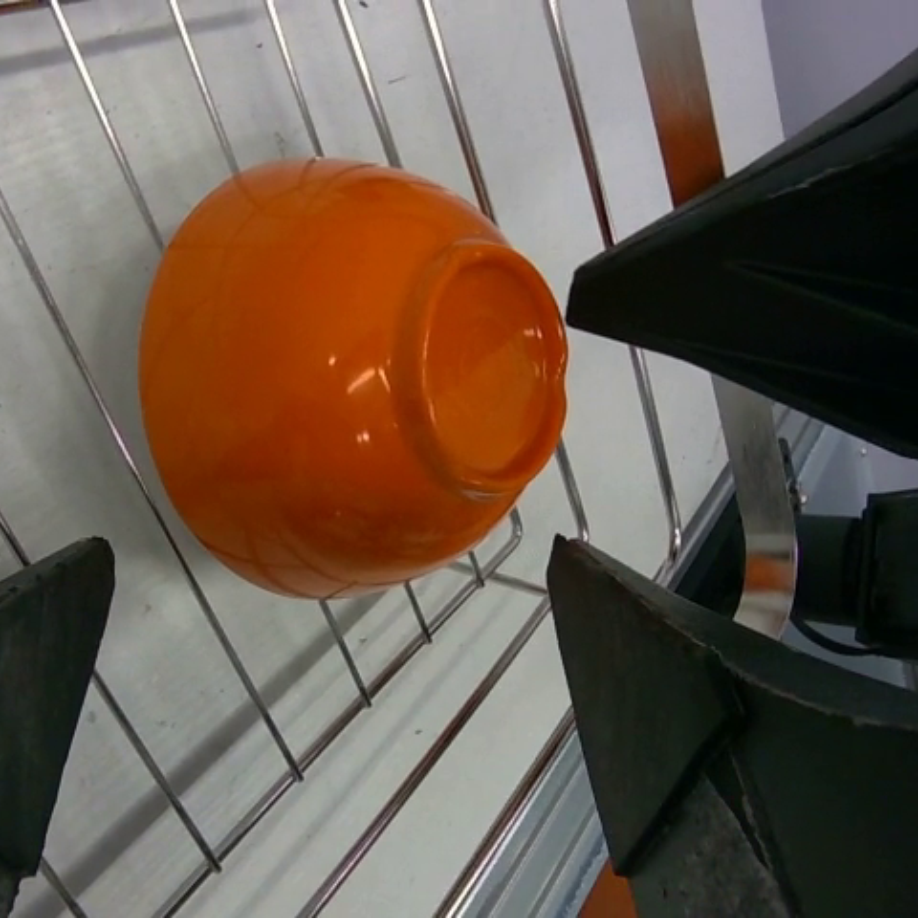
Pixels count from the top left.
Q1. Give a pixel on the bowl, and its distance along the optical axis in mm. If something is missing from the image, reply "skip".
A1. (352, 373), 146mm

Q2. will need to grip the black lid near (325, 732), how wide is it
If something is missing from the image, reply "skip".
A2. skip

